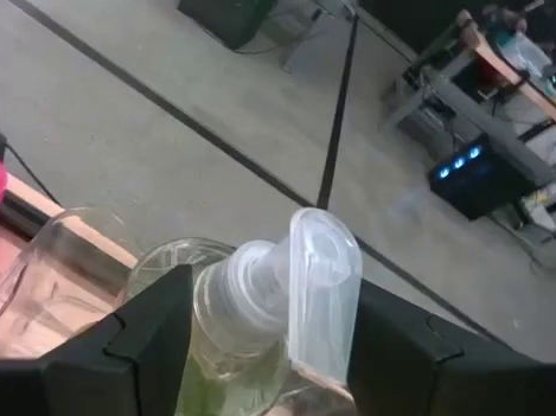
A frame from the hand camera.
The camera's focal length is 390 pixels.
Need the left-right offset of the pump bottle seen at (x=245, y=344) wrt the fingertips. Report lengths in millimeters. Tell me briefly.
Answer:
Approximately 5 mm to the left.
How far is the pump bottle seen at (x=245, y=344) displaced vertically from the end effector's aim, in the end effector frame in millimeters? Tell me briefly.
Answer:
Offset is 9 mm down.
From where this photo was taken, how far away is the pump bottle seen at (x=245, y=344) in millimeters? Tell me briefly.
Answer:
I'd say 96 mm.
